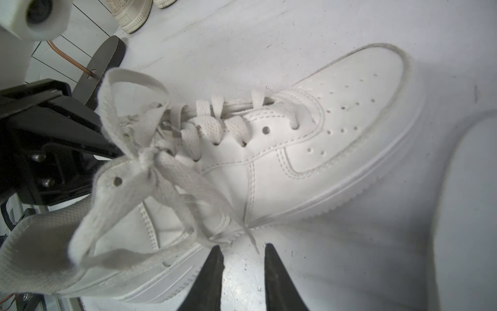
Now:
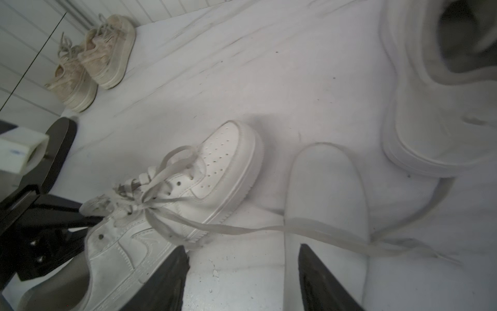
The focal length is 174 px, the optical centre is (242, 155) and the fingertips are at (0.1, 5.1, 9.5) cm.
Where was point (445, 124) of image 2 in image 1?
out of view
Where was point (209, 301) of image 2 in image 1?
[255, 302]
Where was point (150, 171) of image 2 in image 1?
[215, 100]
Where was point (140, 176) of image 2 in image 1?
[198, 102]
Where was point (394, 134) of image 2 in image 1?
out of view
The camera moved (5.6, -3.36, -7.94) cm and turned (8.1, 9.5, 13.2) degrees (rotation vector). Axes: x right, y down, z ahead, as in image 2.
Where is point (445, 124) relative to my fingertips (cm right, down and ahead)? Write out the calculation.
Match in image 1: out of view, so can't triangulate
Depth by eye: about 12.0 cm
Right of the camera: about 14.1 cm
Down from the camera: about -2.0 cm
From the fingertips = (right, down, depth) - fingertips = (14.1, -2.0, 12.0) - (0.1, 5.1, 9.5) = (14.0, -7.1, 2.5) cm
Between the fingers? no
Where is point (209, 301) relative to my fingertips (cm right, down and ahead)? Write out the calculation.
Match in image 1: (255, 302)
Lens distortion: small
Without the rotation = (255, 302) rotated by (-8.1, -9.5, -13.2) degrees = (267, 342)
Shift in x = 267 - 209 = 58 px
Pixels from centre = 267 - 242 = 25 px
Depth = (focal length * move right - pixels from centre * move ahead) / shift = (174 * 5.6 - 25 * (-7.94)) / 58 = (974.4 - (-198.5)) / 58 = 1172.9 / 58 = 20.2 cm
Right of the camera: about -3.8 cm
Down from the camera: about 15.9 cm
From the fingertips = (right, down, depth) - fingertips = (-3.8, 15.9, 20.2) - (0.1, 5.1, 9.5) = (-3.9, 10.8, 10.7) cm
Between the fingers? no
